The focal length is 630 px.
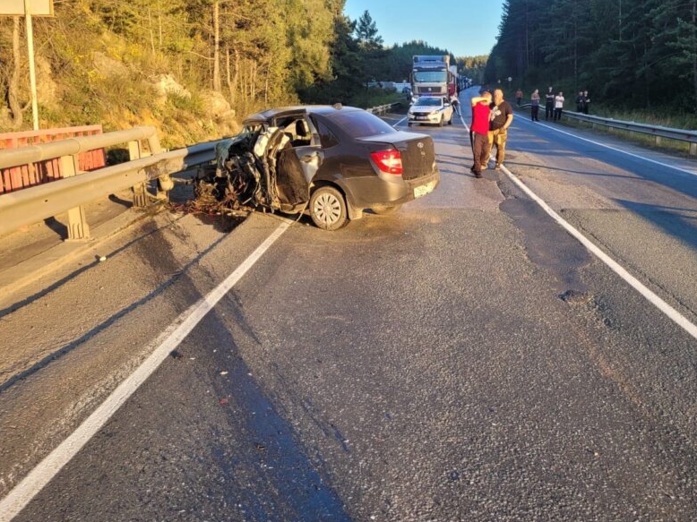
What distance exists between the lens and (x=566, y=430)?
3.58 m

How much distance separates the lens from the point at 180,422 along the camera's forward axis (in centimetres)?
385

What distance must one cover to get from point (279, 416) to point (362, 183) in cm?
510

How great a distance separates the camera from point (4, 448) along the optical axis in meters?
3.64

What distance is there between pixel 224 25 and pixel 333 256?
1252 inches

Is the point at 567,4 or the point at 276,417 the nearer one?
the point at 276,417

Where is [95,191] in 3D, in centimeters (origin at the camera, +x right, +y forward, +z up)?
(-319, 818, 89)

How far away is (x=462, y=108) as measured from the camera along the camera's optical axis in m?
56.5

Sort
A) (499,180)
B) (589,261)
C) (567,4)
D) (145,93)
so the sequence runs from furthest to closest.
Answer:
(567,4), (145,93), (499,180), (589,261)

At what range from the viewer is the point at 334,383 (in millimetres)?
4271

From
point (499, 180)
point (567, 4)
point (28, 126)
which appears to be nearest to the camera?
point (499, 180)

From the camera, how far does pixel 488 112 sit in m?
13.8

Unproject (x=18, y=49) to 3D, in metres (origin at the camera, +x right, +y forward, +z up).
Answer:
(-8.01, 15.75, 5.15)

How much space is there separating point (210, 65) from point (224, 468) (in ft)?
120

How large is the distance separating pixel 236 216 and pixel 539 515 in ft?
26.0

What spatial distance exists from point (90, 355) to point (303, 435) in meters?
2.07

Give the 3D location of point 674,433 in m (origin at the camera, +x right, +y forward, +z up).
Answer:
(1.84, 3.50, -0.98)

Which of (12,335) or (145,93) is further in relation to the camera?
(145,93)

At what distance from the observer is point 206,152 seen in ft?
42.6

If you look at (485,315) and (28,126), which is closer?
(485,315)

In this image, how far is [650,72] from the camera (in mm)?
46771

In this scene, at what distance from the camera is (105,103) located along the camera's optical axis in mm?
19322

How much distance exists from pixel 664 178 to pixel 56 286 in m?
12.3
